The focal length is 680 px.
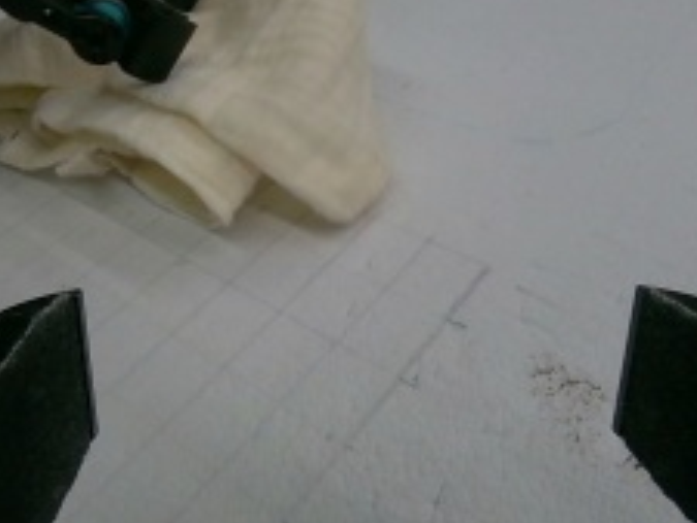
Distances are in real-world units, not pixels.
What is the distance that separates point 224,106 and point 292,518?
0.123 m

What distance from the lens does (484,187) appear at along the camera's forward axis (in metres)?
0.226

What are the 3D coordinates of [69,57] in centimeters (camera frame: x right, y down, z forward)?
(-9.7, -7.1, 23.0)

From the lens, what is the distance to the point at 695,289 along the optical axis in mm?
193

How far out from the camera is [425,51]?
290 mm

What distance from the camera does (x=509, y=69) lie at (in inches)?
10.90

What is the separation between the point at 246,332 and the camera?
0.183m

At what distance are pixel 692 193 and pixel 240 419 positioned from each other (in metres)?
0.157

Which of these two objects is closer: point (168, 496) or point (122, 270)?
point (168, 496)

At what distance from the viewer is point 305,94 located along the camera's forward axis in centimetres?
21.0

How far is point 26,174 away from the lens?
9.29 inches

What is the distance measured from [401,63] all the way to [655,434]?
217 millimetres

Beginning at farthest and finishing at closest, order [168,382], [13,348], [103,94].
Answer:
[103,94] → [168,382] → [13,348]

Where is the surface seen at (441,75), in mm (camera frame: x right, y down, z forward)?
(36, -73, 276)

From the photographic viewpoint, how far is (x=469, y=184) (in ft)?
0.744

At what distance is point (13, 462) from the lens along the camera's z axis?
0.242ft

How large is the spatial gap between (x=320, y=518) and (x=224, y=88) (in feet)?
0.434

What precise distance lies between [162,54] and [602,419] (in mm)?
158

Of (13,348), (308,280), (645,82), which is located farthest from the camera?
(645,82)

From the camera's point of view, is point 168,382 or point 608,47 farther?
point 608,47

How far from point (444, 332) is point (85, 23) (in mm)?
131

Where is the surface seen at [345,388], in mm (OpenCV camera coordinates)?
(-1, 32, 170)

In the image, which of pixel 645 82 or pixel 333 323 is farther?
pixel 645 82
